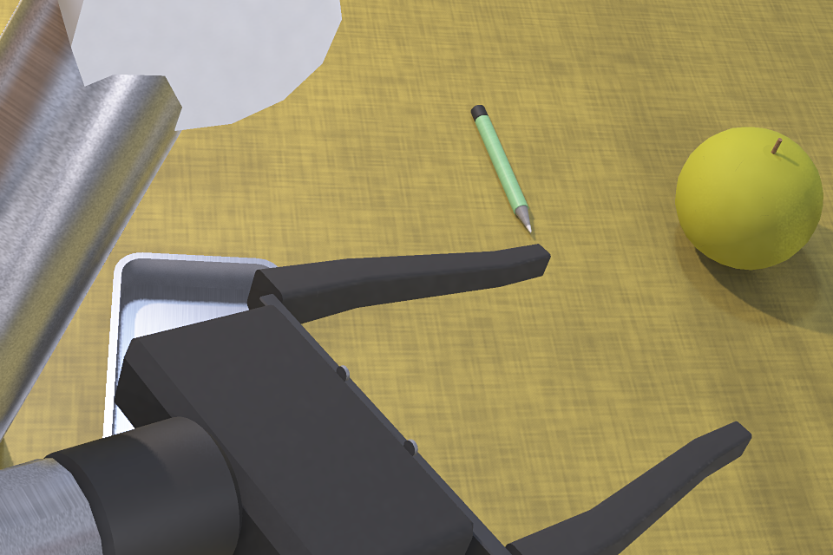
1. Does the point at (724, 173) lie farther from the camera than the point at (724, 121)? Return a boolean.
False
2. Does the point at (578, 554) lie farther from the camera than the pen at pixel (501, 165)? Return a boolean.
False
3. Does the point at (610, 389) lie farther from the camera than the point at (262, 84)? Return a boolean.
True
